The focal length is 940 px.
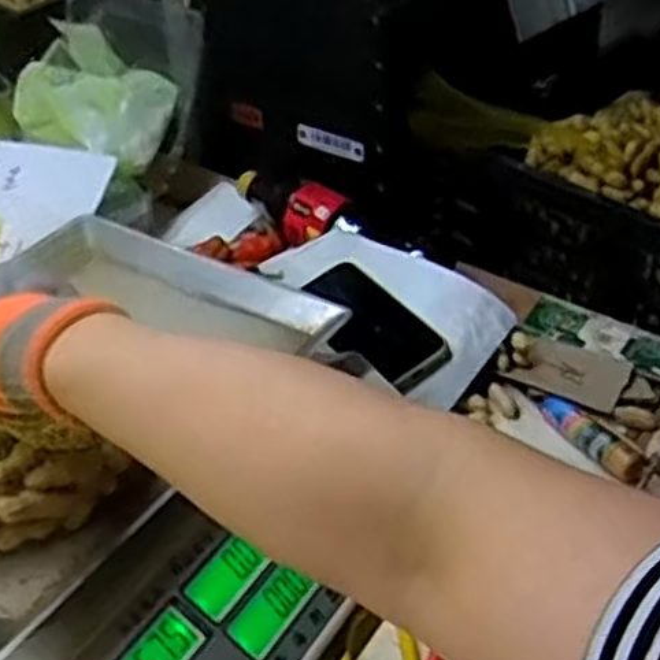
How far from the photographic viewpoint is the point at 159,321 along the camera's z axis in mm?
711

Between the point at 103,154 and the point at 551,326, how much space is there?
17.52 inches

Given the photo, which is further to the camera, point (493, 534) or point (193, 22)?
point (193, 22)

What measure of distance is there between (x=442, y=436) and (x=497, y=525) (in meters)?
0.036

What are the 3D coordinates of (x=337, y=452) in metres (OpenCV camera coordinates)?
(0.003, 0.042, 0.314)

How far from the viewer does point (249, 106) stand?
100.3 cm

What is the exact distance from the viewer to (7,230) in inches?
35.53

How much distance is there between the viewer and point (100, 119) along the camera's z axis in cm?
92.0

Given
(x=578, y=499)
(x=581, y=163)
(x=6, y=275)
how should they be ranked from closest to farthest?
1. (x=578, y=499)
2. (x=6, y=275)
3. (x=581, y=163)

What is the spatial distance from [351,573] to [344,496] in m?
0.032

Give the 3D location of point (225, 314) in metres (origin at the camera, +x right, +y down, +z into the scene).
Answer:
(-0.076, -0.009, 0.699)

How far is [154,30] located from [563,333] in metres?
0.498

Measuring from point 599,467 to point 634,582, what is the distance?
487 millimetres

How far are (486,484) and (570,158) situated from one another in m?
0.706

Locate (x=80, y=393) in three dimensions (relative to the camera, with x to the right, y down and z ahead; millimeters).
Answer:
(-104, 28, 398)

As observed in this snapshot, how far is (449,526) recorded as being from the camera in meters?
0.288

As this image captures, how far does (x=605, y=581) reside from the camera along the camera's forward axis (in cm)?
24.8

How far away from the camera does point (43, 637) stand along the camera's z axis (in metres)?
0.480

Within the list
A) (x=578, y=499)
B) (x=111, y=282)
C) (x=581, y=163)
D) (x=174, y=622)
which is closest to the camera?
(x=578, y=499)

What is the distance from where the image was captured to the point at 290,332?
0.678 meters

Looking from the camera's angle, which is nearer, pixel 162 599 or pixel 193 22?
pixel 162 599

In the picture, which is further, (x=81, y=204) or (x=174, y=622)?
(x=81, y=204)

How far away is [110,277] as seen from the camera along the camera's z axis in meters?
0.742
